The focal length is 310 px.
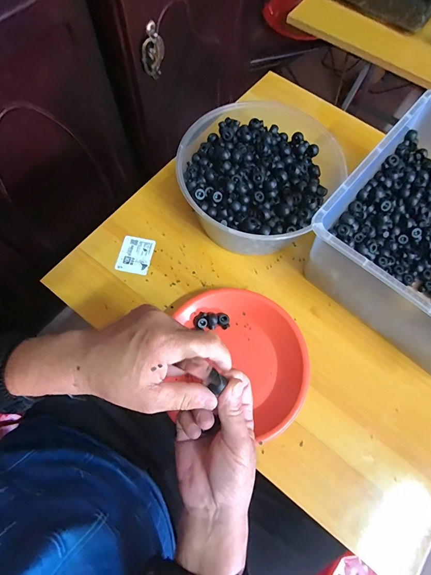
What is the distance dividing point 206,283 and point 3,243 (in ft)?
1.702

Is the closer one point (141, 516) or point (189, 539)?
point (189, 539)

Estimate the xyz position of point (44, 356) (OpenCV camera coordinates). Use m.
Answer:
(-0.153, 0.061, 0.277)

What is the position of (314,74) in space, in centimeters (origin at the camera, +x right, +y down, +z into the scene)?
(39.2, -84.5, 123.2)

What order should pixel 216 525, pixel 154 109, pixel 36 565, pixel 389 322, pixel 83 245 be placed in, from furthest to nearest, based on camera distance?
pixel 154 109
pixel 83 245
pixel 389 322
pixel 216 525
pixel 36 565

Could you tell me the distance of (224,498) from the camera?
268 mm

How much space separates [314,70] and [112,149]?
98.5 centimetres

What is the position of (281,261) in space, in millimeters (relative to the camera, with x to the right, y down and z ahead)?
(102, -39, 480)

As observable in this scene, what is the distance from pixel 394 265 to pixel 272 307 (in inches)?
7.95

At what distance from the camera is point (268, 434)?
0.372 meters

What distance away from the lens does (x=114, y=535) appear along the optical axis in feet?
0.952

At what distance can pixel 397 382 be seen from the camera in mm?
417

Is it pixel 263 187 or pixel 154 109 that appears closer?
pixel 263 187

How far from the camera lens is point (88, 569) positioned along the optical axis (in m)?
0.258

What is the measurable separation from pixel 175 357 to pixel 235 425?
0.279 feet

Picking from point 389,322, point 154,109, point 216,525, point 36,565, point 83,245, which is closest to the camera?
point 36,565

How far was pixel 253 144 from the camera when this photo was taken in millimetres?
456

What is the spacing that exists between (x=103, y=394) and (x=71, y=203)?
61.0cm

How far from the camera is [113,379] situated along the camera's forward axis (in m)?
0.260

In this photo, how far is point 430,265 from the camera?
1.529 ft

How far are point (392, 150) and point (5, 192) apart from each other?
0.677 m

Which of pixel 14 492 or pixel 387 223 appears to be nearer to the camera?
pixel 14 492

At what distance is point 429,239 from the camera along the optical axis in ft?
1.512
